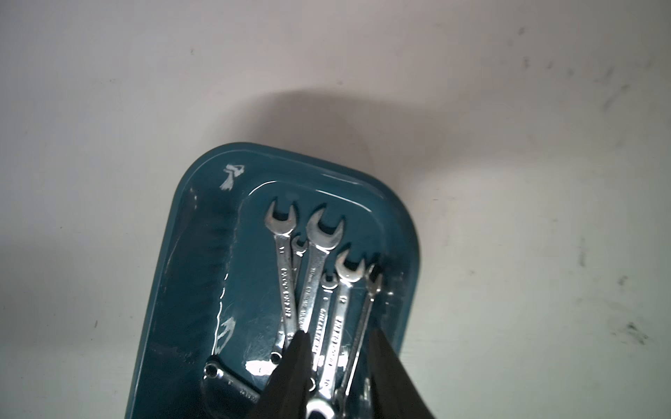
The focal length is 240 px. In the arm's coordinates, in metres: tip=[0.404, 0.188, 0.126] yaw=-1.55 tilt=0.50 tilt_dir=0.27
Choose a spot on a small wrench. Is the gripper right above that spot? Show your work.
Small wrench: pixel (374, 284)
Spot straight below the gripper: (353, 272)
Offset right in the image ≈ 0.018 m
Offset up in the image ≈ -0.007 m
Image right, in the arm's axes = (cos(yaw), sin(yaw)) = (cos(-1.55), sin(-1.55)) = (0.021, -1.000)
Image up, in the arm's axes = (-sin(yaw), cos(yaw)) = (1.000, 0.021)
Move = offset right × image right + offset up × image up = 0.018 × (0.021, -1.000) + (-0.007) × (1.000, 0.021) = (-0.007, -0.018) m
Goal = tip + move = (0.404, 0.188) + (-0.007, -0.018) = (0.397, 0.170) m
Length of the move = √((-0.007)² + (-0.018)²) = 0.019 m
Lined up (within 0.02 m)? 0.019 < 0.02, so yes
